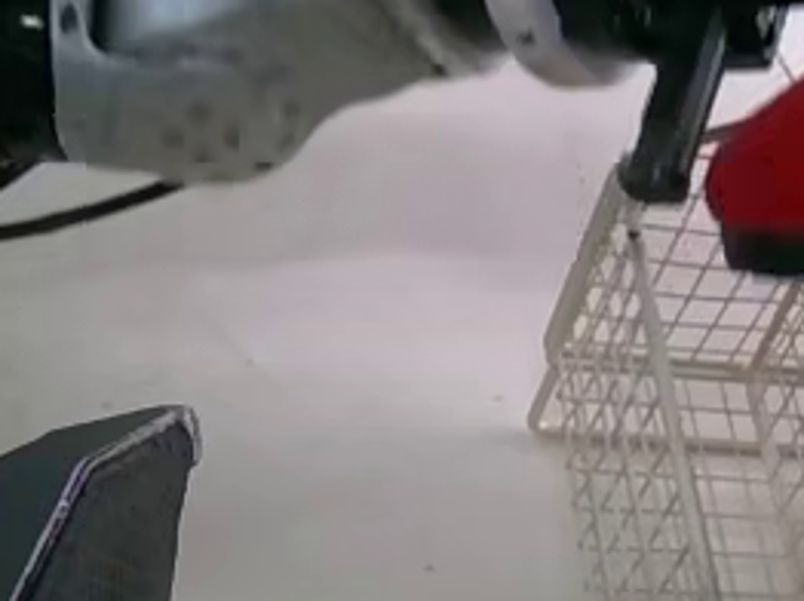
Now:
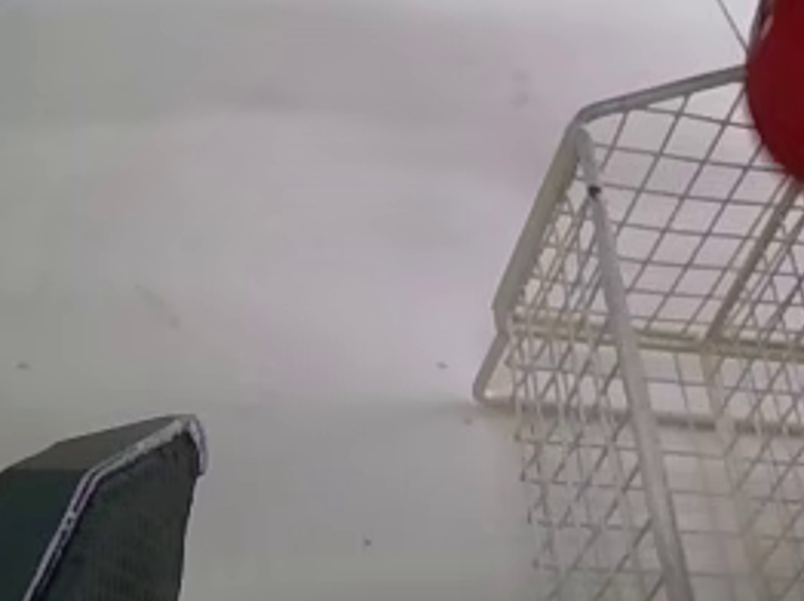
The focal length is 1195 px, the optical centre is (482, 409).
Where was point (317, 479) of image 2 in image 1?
[379, 510]
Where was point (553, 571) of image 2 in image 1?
[603, 594]
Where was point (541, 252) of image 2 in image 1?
[588, 292]
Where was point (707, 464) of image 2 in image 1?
[753, 489]
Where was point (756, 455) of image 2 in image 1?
[799, 479]
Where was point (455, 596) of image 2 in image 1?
out of view
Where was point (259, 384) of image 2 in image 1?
[324, 421]
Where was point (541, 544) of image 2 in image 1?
[591, 567]
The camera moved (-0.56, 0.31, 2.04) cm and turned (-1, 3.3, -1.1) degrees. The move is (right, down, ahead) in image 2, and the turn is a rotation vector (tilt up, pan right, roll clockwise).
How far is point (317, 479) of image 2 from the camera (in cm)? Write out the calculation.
Same point in image 1: (379, 510)
Lens distortion: small
With the camera's turn undone = (379, 510) rotated by (1, -3.3, 1.1) degrees = (308, 487)
Shift in x = 308 − 317 = -9 px, too small to triangulate
Estimated depth ≈ 32.9 cm
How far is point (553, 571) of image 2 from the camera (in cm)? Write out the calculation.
Same point in image 1: (603, 594)
Lens distortion: small
With the camera's turn undone = (603, 594) rotated by (1, -3.3, 1.1) degrees = (530, 574)
Shift in x = 530 − 553 = -23 px
Pixels from centre = 530 − 482 = 48 px
Depth = (focal length × move right − pixels from centre × move ahead) ÷ shift = (1195 × (-0.56) − 48 × 2.04) ÷ (-23) = (-669.2 − 97.92) ÷ (-23) = -767.12 ÷ (-23) = 33.4 cm
